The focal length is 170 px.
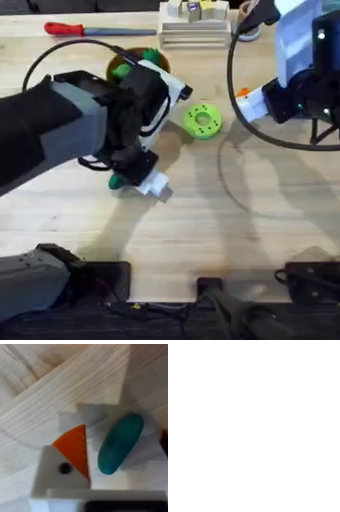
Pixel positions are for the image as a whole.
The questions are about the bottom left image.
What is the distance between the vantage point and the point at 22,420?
0.214 meters

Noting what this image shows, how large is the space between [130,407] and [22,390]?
0.400 ft

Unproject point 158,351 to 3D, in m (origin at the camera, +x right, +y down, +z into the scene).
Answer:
(0.067, -0.069, 0.154)

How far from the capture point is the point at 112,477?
24.6 cm

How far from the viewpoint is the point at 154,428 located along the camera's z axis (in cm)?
19.6

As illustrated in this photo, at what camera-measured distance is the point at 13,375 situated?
184 millimetres

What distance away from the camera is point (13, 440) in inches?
9.19

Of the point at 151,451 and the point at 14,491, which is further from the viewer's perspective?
the point at 14,491

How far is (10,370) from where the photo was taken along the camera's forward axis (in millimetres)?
182

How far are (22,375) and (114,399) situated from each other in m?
0.102

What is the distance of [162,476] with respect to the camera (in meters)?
0.233

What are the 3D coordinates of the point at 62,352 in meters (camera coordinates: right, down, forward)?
(-0.021, -0.073, 0.166)

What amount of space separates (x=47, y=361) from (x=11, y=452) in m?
0.144

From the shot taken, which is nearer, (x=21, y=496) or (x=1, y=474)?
(x=1, y=474)

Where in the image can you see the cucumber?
(121, 443)

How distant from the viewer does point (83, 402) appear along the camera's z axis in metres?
0.190

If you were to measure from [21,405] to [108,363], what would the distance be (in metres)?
0.111

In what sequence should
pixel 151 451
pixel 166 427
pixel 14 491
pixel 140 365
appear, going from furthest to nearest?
pixel 14 491, pixel 151 451, pixel 166 427, pixel 140 365
